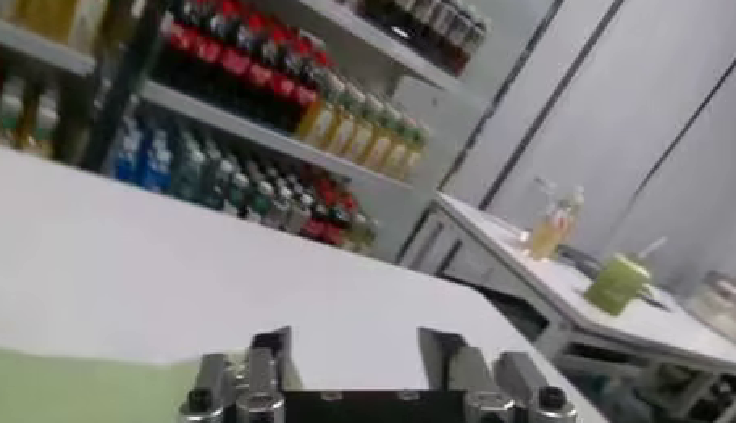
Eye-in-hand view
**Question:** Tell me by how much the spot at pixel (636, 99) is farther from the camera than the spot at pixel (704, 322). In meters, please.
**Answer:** 0.8

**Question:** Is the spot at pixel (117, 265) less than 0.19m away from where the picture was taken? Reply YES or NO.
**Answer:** NO

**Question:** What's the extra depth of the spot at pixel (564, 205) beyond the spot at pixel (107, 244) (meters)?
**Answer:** 1.0

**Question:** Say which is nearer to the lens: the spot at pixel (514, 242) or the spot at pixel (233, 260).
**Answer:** spot at pixel (233, 260)

